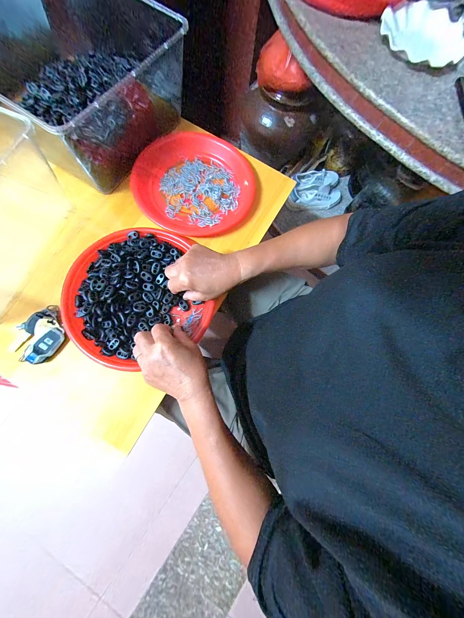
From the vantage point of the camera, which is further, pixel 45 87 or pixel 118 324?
pixel 45 87

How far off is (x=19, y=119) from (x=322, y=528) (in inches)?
22.75

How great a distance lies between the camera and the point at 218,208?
442mm

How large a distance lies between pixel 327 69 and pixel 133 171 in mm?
467

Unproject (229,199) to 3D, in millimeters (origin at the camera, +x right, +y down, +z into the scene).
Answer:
(-4, -220, 446)

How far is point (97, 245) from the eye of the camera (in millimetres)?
387

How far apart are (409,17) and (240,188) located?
1.760 ft

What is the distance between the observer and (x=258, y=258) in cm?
34.5

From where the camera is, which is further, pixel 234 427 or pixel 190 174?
pixel 190 174

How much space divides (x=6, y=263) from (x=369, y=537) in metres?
0.609

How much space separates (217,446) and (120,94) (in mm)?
528

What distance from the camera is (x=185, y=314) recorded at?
387 millimetres

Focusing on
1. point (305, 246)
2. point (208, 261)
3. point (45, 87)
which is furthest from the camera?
point (45, 87)

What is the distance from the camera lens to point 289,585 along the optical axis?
20.0cm

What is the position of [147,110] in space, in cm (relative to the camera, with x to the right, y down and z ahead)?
(-14.8, -35.1, 39.3)

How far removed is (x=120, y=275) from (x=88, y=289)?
2.23 inches

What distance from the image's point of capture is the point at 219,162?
47.0 cm

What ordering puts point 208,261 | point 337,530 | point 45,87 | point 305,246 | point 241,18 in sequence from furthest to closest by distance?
point 241,18
point 45,87
point 305,246
point 208,261
point 337,530

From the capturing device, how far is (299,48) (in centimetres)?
50.8

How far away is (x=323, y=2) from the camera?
466mm

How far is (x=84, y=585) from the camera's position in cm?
69.1

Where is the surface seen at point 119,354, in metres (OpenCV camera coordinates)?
(-0.177, 0.072, 0.350)
